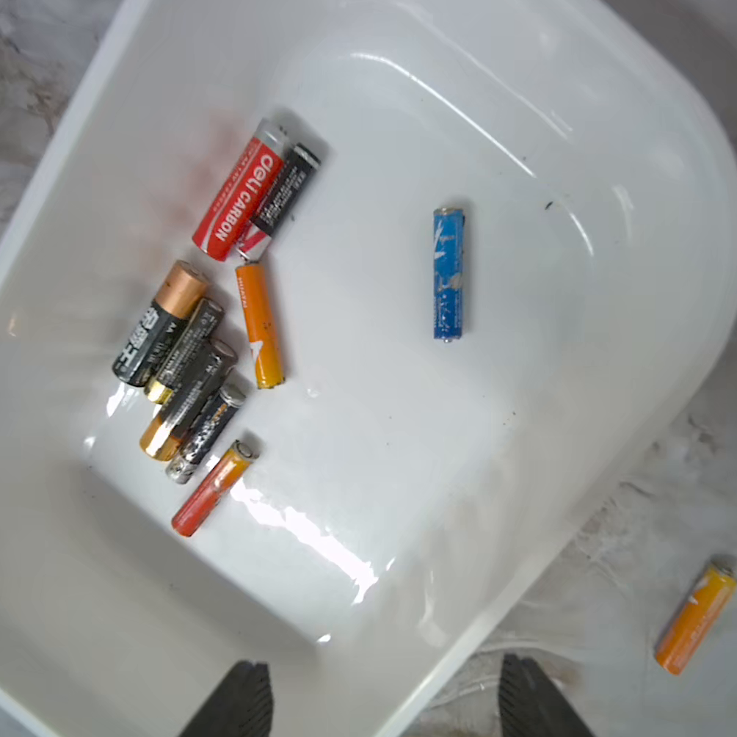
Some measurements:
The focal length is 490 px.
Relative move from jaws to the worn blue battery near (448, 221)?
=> 0.020 m right / 0.064 m up / 0.120 m forward
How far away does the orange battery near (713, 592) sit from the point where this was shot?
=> 0.186 m
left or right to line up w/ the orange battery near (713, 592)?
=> right
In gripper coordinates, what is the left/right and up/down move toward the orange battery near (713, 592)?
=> 0.122 m right / 0.055 m down
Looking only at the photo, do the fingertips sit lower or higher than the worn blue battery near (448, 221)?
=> lower
